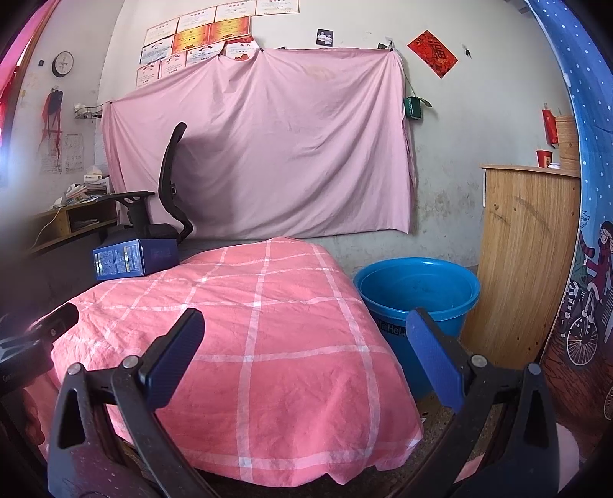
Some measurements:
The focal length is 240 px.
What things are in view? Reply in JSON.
["pink checked cloth", "blue tub", "blue box", "black chair", "wooden cabinet", "pink hanging cloth", "certificates", "wall clock", "red diamond-shaped decoration", "red cup", "blue curtain", "gripper"]
Distance between the spot at pixel (307, 276) and the blue bucket located at (418, 291) please
[inches]
13.4
Find the distance between the blue bucket located at (418, 291) and the camera. [inches]
20.7
depth of the spot at pixel (163, 244) relative to the spot at pixel (307, 276), how much more
[inches]
4.6
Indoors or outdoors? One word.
Indoors
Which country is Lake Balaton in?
Hungary
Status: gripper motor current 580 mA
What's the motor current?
The gripper motor current is 580 mA.
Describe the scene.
A gripper's two jaws reach into a room with a pink checked cloth spread over a large surface, beside a big blue tub and a wooden cabinet. A black chair and a blue box are at the back left. A plain pink cloth hangs on the wall below rows of certificates.
